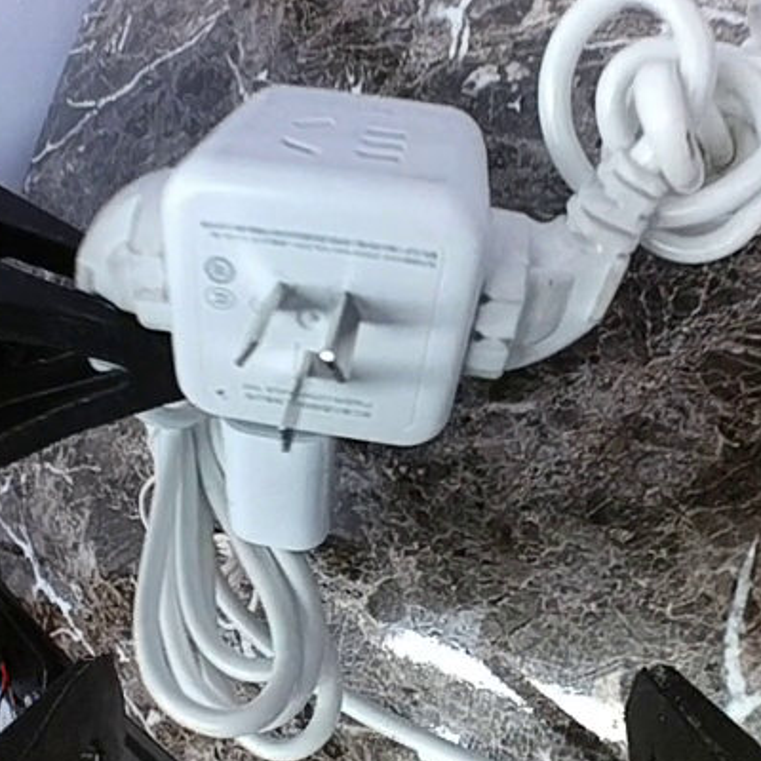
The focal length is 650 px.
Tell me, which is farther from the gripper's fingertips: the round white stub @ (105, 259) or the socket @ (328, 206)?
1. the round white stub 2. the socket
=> 1
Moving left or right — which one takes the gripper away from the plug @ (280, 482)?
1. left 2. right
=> 2
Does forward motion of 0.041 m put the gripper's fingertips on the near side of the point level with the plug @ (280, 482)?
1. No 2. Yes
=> 2
